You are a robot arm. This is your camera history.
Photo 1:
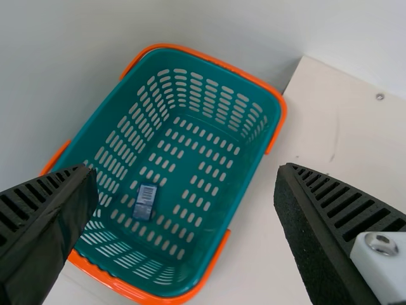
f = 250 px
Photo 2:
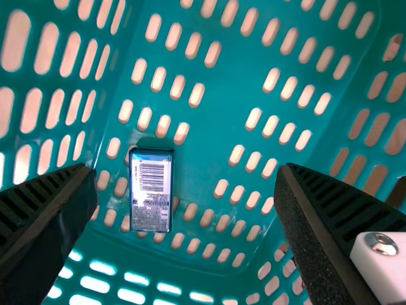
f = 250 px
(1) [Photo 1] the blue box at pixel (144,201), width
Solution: The real width of the blue box at pixel (144,201) is roughly 36 mm.
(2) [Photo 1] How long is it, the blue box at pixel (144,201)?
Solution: At its longest, the blue box at pixel (144,201) measures roughly 74 mm.
